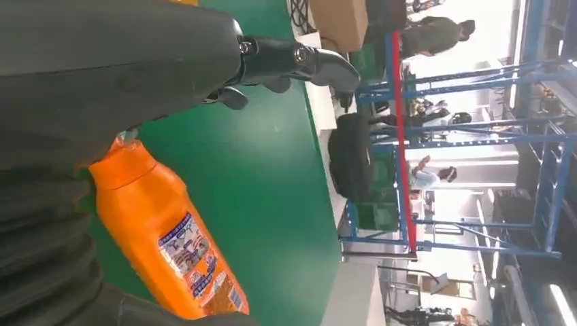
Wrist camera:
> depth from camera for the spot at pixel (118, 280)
The range from the camera to the spot at pixel (118, 280) is 247mm.
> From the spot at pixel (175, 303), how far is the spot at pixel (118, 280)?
Taking depth into account, the spot at pixel (175, 303) and the spot at pixel (118, 280) are 54mm apart.
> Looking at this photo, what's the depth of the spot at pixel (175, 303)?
The spot at pixel (175, 303) has a depth from the camera of 263mm.
